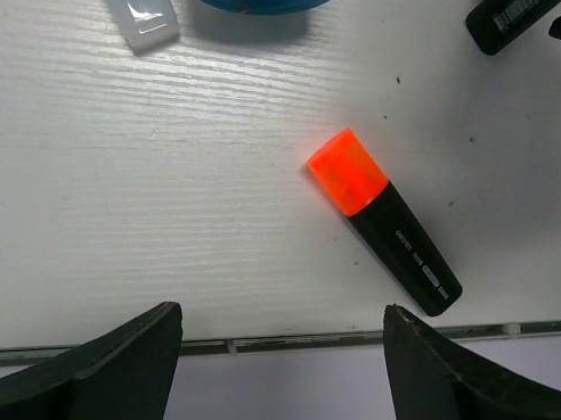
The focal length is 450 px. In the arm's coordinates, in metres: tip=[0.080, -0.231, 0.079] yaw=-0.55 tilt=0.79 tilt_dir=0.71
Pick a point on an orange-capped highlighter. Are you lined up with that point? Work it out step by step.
Orange-capped highlighter: pixel (343, 166)
Spot straight below the gripper: (243, 276)
Gap right in the image ≈ 0.045 m
Gap up in the image ≈ 0.051 m
Image right, in the arm's axes = (cos(yaw), sin(yaw)) = (cos(-0.55), sin(-0.55)) = (0.853, -0.523)
Image up, in the arm's axes = (-sin(yaw), cos(yaw)) = (0.523, 0.853)
Move = gap right × image right + gap up × image up = 0.045 × (0.853, -0.523) + 0.051 × (0.523, 0.853) = (0.065, 0.020) m
New position = tip + move = (0.080, -0.231) + (0.065, 0.020) = (0.145, -0.211) m
Length of the move = √(0.065² + 0.020²) = 0.068 m
Lined up (within 0.02 m)? 0.068 ≥ 0.02, so no
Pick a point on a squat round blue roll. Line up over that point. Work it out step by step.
Squat round blue roll: pixel (257, 6)
Spot straight below the gripper: (243, 276)
Gap right in the image ≈ 0.006 m
Gap up in the image ≈ 0.117 m
Image right, in the arm's axes = (cos(yaw), sin(yaw)) = (cos(-0.55), sin(-0.55)) = (0.853, -0.523)
Image up, in the arm's axes = (-sin(yaw), cos(yaw)) = (0.523, 0.853)
Move = gap right × image right + gap up × image up = 0.006 × (0.853, -0.523) + 0.117 × (0.523, 0.853) = (0.066, 0.097) m
New position = tip + move = (0.080, -0.231) + (0.066, 0.097) = (0.146, -0.134) m
Length of the move = √(0.066² + 0.097²) = 0.117 m
Lined up already (within 0.02 m)? 0.117 ≥ 0.02, so no
